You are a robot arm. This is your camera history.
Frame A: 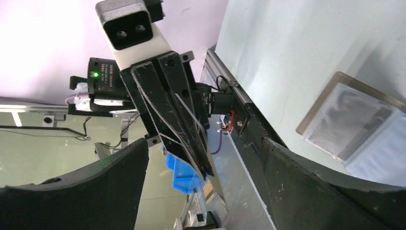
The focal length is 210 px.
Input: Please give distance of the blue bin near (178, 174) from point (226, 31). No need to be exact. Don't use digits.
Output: twenty-one inches
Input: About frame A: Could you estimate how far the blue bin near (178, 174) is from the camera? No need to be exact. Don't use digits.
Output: thirty-one inches
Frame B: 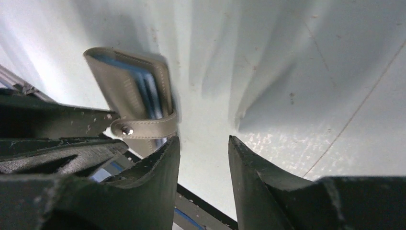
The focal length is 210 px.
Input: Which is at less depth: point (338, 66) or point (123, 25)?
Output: point (338, 66)
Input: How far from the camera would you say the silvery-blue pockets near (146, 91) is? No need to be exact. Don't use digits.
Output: six inches
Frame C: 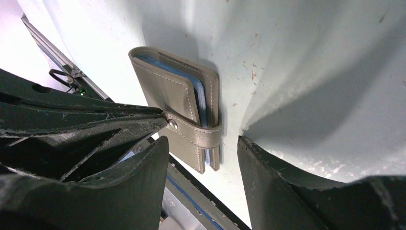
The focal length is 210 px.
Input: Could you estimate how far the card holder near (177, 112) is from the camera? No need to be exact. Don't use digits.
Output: six inches
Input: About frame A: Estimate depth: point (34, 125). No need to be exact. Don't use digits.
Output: thirty-one inches
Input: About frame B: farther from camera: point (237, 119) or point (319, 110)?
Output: point (237, 119)
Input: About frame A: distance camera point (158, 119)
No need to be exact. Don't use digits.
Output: nine inches
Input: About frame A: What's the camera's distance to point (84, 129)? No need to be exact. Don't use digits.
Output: thirty-six inches
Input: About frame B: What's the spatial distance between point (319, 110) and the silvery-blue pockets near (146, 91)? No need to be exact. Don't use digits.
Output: five inches
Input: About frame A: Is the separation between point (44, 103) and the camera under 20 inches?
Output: no
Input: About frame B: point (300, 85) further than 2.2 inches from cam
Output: yes
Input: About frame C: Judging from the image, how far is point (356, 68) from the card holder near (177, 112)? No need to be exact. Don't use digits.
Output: four inches
